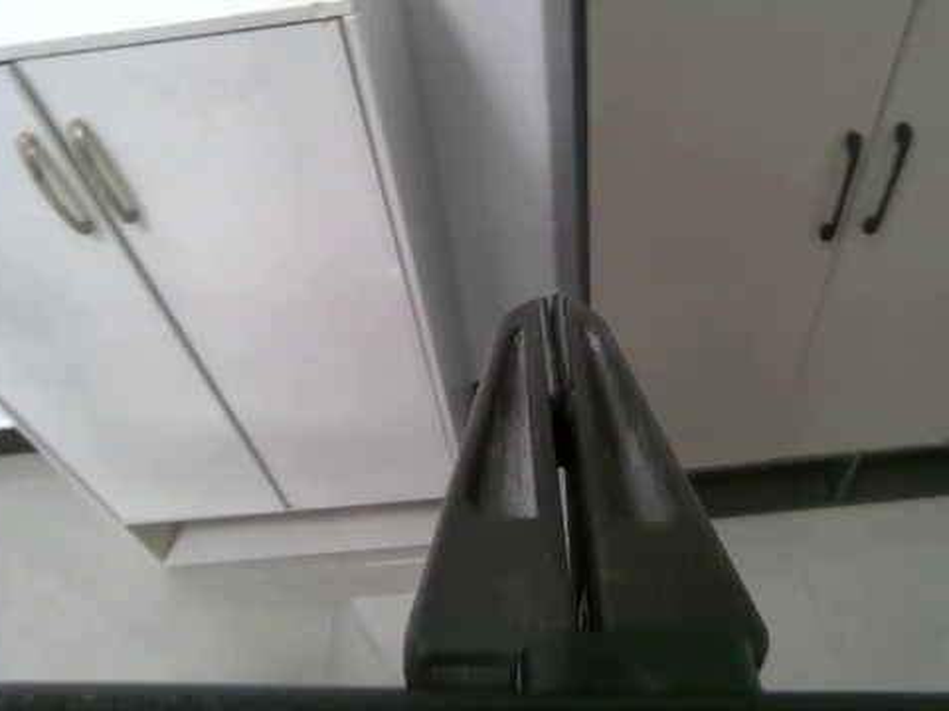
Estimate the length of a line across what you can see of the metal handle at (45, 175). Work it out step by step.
True span ≈ 11.0 cm
Edge pixels: (20, 137), (85, 234)
Span in the image = √((85 - 20)² + (234 - 137)²) = 117 px
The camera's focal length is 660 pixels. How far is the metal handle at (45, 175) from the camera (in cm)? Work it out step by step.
Depth = focal length · true span / span in the image = 660 · 11.0 / 117 = 62.1 cm
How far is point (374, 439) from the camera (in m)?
1.01
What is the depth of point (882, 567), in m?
1.03
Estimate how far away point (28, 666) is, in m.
1.00
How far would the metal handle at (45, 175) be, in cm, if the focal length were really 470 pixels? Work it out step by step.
Depth = focal length · true span / span in the image = 470 · 11.0 / 117 = 44.2 cm
